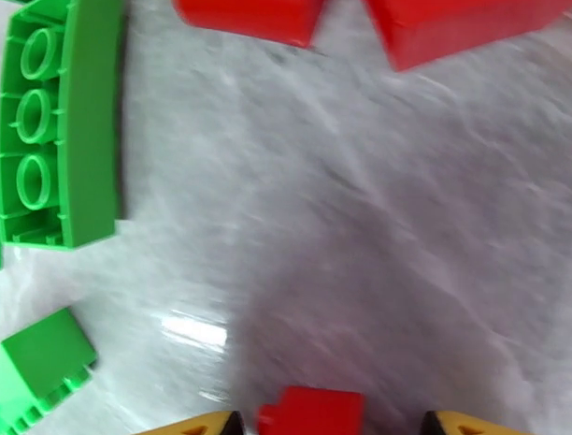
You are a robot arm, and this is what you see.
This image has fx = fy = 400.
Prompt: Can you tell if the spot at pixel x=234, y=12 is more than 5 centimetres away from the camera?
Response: Yes

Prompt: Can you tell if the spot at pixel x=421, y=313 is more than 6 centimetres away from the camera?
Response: Yes

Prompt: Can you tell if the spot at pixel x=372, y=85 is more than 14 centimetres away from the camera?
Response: No

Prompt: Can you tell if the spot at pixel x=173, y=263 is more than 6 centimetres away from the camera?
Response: Yes

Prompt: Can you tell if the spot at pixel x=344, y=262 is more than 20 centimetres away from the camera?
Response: No

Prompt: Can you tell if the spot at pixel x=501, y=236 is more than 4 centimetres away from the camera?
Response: Yes

